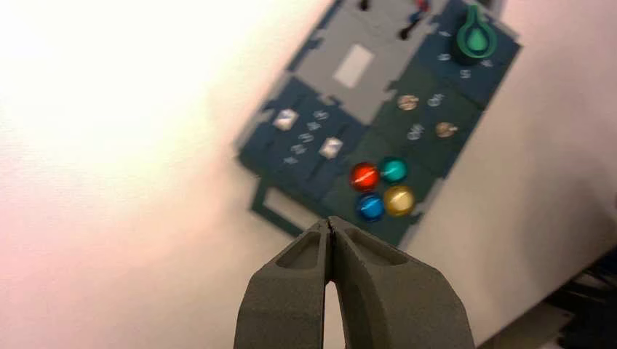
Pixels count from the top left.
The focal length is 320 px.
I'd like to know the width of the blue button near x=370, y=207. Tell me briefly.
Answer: I'd say 2.6 cm.
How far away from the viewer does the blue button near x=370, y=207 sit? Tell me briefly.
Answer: I'd say 32.9 cm.
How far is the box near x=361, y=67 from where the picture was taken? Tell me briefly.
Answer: 34.8 cm, roughly.
